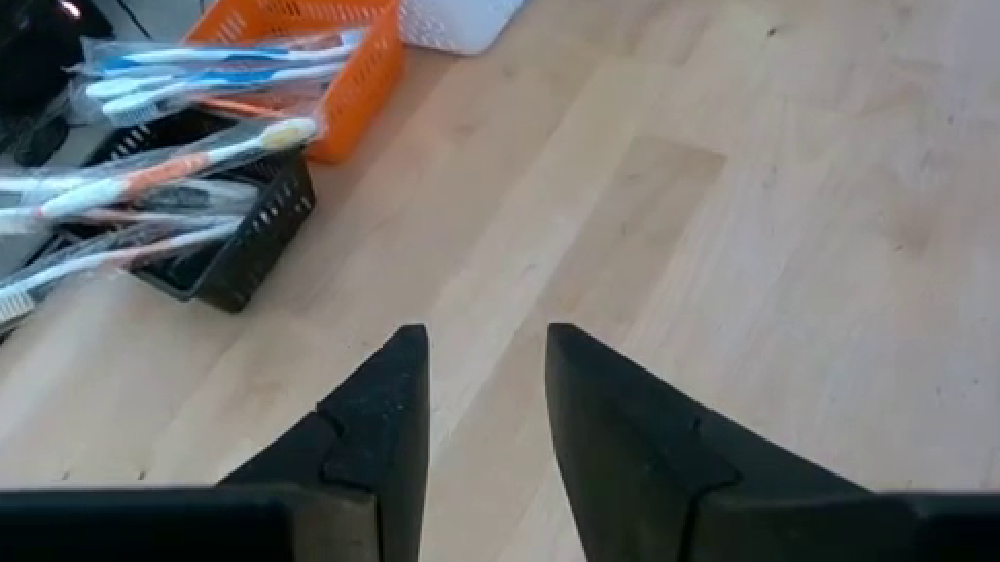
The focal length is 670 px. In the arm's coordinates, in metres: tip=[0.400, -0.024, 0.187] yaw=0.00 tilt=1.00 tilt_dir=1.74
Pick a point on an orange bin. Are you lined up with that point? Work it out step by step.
Orange bin: at (266, 9)
Spot straight below the gripper: (573, 560)
Gap right in the picture ≈ -0.175 m
Gap up in the picture ≈ 0.376 m
Picture right, in the arm's axes = (cos(yaw), sin(yaw)) = (cos(0.00), sin(0.00)) = (1.000, 0.000)
Picture up, in the arm's axes = (-sin(yaw), cos(yaw)) = (0.000, 1.000)
Move = gap right × picture right + gap up × picture up = -0.175 × (1.000, 0.000) + 0.376 × (0.000, 1.000) = (-0.175, 0.376) m
Goal = tip + move = (0.400, -0.024) + (-0.175, 0.376) = (0.225, 0.352) m
Length of the move = √((-0.175)² + 0.376²) = 0.415 m
Lined up (within 0.02 m)? 0.415 ≥ 0.02, so no
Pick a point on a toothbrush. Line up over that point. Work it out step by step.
Toothbrush: at (289, 132)
Spot straight below the gripper: (573, 560)
Gap right in the picture ≈ -0.120 m
Gap up in the picture ≈ 0.204 m
Picture right, in the arm's axes = (cos(yaw), sin(yaw)) = (cos(0.00), sin(0.00)) = (1.000, 0.000)
Picture up, in the arm's axes = (-sin(yaw), cos(yaw)) = (0.000, 1.000)
Move = gap right × picture right + gap up × picture up = -0.120 × (1.000, 0.000) + 0.204 × (0.000, 1.000) = (-0.120, 0.204) m
Goal = tip + move = (0.400, -0.024) + (-0.120, 0.204) = (0.280, 0.180) m
Length of the move = √((-0.120)² + 0.204²) = 0.237 m
Lined up before moving (within 0.02 m)? 0.237 ≥ 0.02, so no
